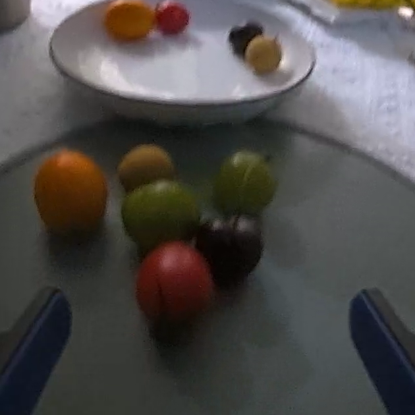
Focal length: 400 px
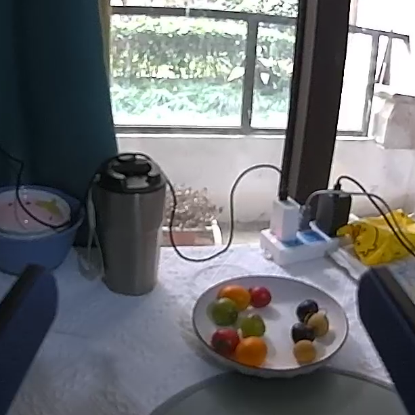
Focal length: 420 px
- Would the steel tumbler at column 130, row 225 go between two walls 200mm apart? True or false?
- True.
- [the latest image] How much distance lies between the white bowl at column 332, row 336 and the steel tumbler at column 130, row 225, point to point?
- 268mm.
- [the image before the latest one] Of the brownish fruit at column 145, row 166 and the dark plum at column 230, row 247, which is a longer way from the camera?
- The brownish fruit.
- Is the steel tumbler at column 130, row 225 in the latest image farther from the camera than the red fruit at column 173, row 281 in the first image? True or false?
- True.
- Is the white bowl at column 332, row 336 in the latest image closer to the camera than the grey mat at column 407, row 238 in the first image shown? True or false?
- False.
